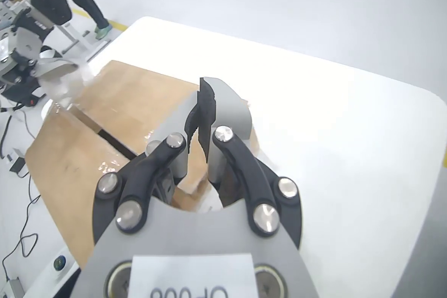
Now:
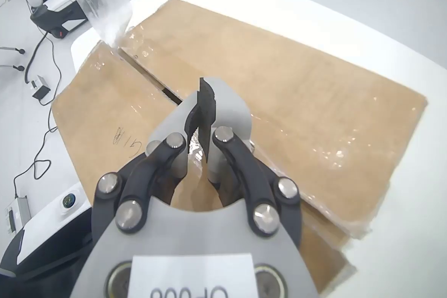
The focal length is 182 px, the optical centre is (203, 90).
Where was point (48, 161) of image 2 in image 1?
[35, 235]
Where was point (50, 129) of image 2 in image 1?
[32, 200]
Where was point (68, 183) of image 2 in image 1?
[57, 250]
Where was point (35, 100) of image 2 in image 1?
[13, 174]
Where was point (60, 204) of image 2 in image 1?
[51, 268]
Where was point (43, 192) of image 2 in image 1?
[34, 268]
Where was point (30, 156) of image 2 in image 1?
[15, 234]
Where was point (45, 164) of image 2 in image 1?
[32, 239]
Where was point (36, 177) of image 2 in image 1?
[25, 254]
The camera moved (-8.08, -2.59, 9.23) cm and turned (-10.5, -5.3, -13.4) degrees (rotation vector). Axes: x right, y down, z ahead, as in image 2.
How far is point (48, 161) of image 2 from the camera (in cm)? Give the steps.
Same point in image 1: (35, 235)
Lens distortion: too large to triangulate
Depth by eye ≈ 113.5 cm
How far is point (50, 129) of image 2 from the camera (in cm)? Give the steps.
Same point in image 1: (32, 200)
Lens distortion: too large to triangulate
Depth by eye ≈ 126.8 cm
